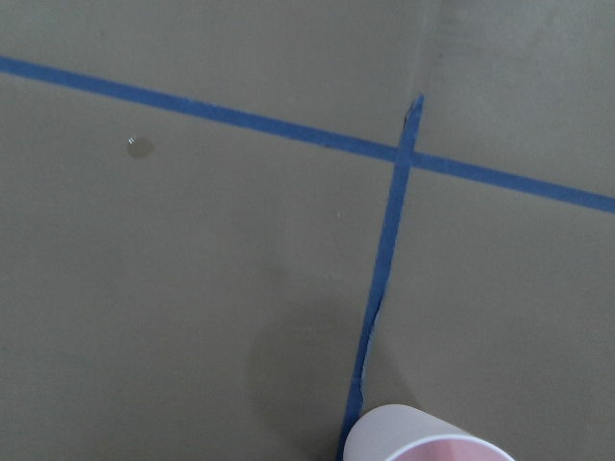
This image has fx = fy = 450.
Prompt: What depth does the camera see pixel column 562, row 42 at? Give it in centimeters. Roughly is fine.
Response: Somewhere near 28 centimeters.

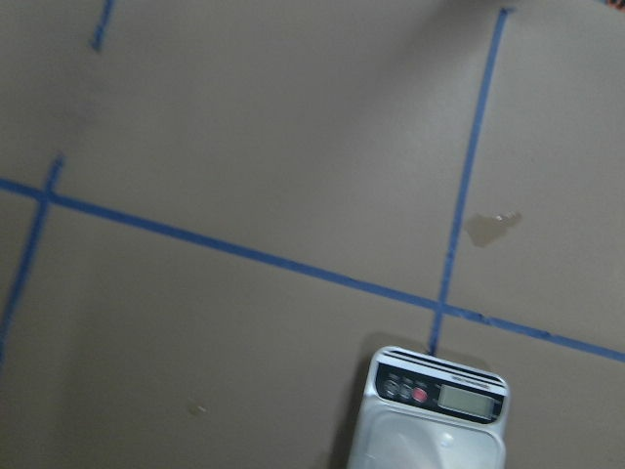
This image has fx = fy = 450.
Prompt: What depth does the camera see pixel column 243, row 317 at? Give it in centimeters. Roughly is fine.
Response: Somewhere near 44 centimeters.

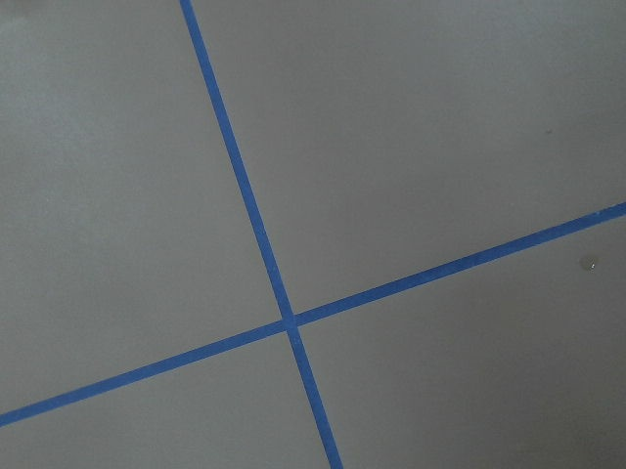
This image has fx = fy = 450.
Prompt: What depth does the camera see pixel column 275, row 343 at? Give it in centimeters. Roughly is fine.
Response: Somewhere near 39 centimeters.

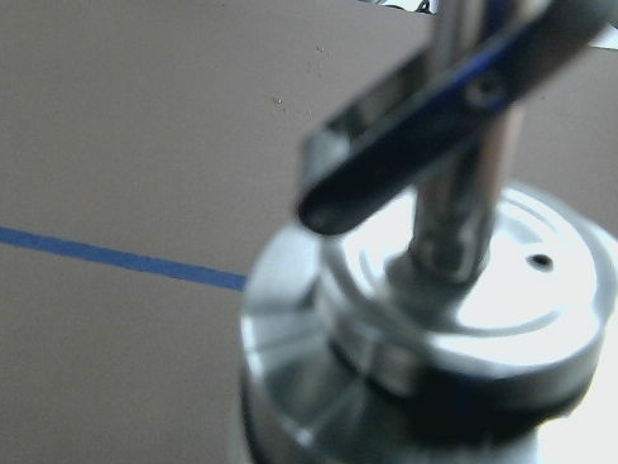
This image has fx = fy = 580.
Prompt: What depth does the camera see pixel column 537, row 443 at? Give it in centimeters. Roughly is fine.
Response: Somewhere near 12 centimeters.

